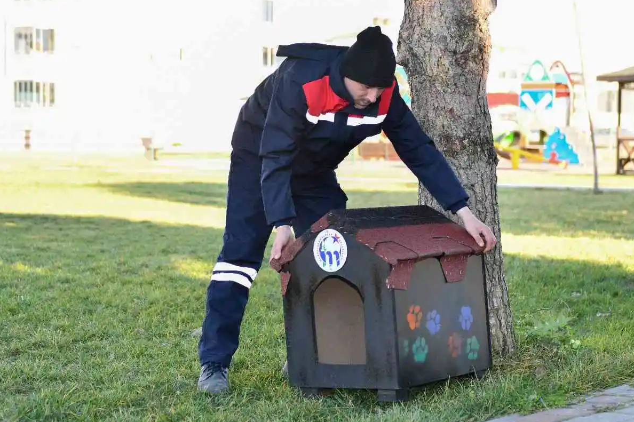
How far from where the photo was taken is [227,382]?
4.98 m

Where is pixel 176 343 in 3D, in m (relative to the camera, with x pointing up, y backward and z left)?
(-0.74, -6.16, 0.78)

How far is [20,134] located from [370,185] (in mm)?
39401

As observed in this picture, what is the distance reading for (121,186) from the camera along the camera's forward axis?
70.0 feet

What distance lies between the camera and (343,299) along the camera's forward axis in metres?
4.71

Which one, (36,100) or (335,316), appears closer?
(335,316)

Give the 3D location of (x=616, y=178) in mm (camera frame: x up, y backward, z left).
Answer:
(788, -26497, -7249)

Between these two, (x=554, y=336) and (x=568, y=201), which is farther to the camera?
(x=568, y=201)

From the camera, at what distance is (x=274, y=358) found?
18.7ft

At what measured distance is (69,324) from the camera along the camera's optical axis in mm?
6667

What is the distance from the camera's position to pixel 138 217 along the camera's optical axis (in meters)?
14.5

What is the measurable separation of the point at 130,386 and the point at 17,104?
59748 mm

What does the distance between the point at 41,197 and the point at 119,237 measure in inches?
258

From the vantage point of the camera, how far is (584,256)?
34.0 feet

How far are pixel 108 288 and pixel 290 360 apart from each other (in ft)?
11.7

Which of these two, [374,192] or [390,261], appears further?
[374,192]

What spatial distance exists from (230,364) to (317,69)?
65.3 inches

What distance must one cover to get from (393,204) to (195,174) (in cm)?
1049

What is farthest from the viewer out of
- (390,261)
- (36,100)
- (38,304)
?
(36,100)

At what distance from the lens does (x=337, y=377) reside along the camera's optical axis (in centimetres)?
470

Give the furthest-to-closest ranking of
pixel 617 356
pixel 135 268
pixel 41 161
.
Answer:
pixel 41 161, pixel 135 268, pixel 617 356

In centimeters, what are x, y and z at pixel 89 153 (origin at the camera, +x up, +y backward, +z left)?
(210, -4079, 836)

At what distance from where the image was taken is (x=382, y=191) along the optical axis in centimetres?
2033
